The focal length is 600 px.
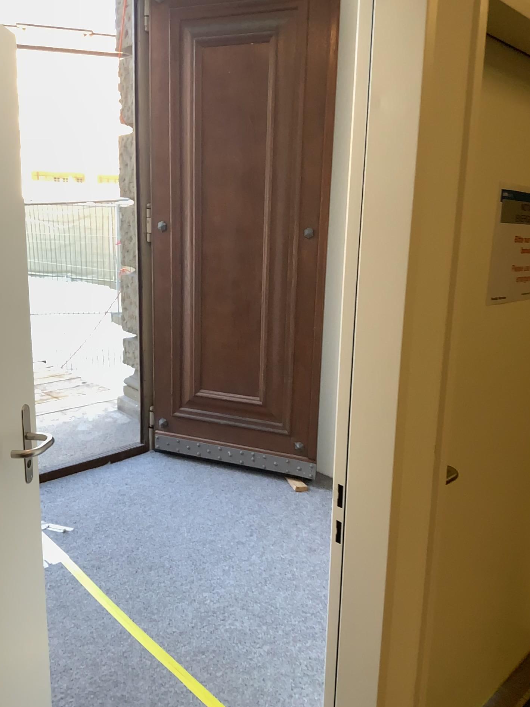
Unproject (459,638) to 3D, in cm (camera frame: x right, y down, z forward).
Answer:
(59, 86, 181)

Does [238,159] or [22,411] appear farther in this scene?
[238,159]

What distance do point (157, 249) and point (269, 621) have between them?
2333 millimetres

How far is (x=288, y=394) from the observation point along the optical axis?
141 inches

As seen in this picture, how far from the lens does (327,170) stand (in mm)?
3220

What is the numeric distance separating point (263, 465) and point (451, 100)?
291 centimetres

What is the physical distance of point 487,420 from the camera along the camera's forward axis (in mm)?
1655

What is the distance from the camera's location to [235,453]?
3798 millimetres

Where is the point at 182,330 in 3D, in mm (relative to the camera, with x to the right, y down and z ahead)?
(-522, -145, 3754)

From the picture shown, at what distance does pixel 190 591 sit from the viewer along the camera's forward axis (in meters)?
2.58

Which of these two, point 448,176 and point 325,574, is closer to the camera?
point 448,176

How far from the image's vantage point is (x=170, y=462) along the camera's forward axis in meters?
3.94

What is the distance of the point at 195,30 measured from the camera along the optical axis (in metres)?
3.34

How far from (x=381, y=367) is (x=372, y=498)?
10.4 inches

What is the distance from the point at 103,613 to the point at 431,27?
235 cm

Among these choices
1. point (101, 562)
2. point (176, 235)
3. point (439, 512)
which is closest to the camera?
point (439, 512)

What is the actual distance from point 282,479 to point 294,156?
6.26 ft

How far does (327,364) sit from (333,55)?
5.44 ft

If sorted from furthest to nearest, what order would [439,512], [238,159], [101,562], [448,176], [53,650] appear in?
[238,159] > [101,562] > [53,650] > [439,512] > [448,176]

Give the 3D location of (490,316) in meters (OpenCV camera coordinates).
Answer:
(0.58, -0.10, 1.54)

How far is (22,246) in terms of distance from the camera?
1464mm

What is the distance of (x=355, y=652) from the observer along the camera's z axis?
1.23 m

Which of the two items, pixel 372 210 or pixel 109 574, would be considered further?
pixel 109 574
